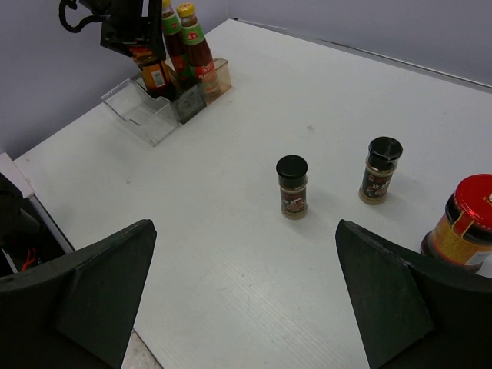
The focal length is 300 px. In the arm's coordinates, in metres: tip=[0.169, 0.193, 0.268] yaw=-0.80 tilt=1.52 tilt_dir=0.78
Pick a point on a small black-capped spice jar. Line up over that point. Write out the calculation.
Small black-capped spice jar: at (290, 167)
Where the gripper would land: (282, 338)
Offset right in the picture: about 0.030 m
Offset up in the picture: about 0.180 m
Picture right, in the arm's axes = (cos(yaw), sin(yaw)) = (cos(-0.80), sin(-0.80)) = (0.697, -0.717)
Picture up, in the arm's axes = (-sin(yaw), cos(yaw)) = (0.717, 0.697)
Move = offset right * picture right + offset up * picture up = 0.030 * (0.697, -0.717) + 0.180 * (0.717, 0.697) = (0.150, 0.104) m
Target = tip + move = (0.169, 0.193) + (0.150, 0.104) = (0.319, 0.297) m
Length of the move = sqrt(0.150^2 + 0.104^2) = 0.183 m
Lined up to begin with (within 0.02 m)? 0.183 >= 0.02, so no
